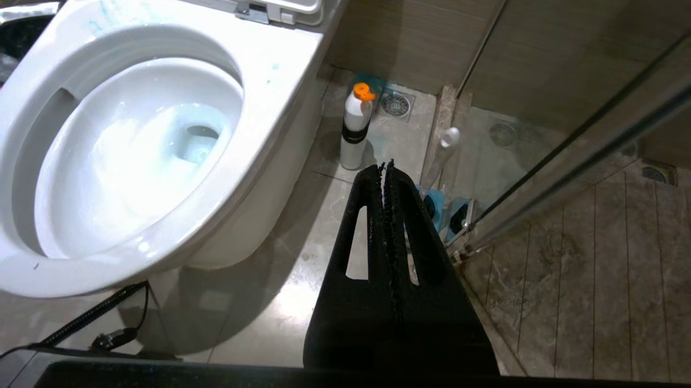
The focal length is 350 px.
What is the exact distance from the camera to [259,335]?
74.4 cm

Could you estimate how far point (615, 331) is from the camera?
0.777m

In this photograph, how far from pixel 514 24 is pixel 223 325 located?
0.910m

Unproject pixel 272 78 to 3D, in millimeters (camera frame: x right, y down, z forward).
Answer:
(-109, -171, 507)

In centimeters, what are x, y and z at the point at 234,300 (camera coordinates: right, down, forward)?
(-25.2, 23.5, 77.1)

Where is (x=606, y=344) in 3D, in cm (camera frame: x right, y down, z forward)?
(57.9, 33.4, 76.3)

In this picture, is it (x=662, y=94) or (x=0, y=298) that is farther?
(x=0, y=298)

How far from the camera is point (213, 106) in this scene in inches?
25.14

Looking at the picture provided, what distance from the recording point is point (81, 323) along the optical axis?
718 mm

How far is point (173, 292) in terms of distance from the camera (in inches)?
30.33

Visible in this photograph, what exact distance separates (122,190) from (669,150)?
4.377 feet

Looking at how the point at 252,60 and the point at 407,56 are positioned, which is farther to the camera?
the point at 407,56

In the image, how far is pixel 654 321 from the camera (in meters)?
0.787

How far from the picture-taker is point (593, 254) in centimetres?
85.6

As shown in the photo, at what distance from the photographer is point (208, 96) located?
2.052 feet

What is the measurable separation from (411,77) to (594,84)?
0.454m

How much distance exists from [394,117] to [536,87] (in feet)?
1.217

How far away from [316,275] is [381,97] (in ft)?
1.814

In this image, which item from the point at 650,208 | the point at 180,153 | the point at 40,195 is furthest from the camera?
the point at 650,208

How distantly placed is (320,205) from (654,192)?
93.1 cm

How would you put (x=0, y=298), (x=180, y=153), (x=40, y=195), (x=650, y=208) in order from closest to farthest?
(x=40, y=195) < (x=180, y=153) < (x=0, y=298) < (x=650, y=208)

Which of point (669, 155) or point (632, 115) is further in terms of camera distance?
point (669, 155)

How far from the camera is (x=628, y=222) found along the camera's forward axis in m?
0.903
